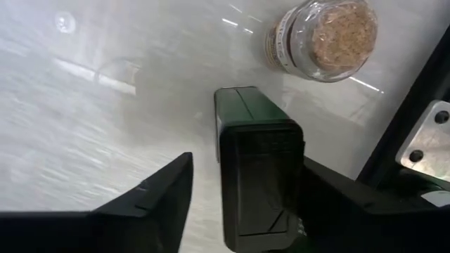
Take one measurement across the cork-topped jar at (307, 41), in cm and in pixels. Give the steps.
True span ≈ 6.1 cm
Edge pixels: (266, 41), (375, 41)
Apparent span = 375 - 266 = 109 px
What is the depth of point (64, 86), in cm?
15.7
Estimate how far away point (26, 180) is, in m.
0.18
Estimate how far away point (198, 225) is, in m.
0.21
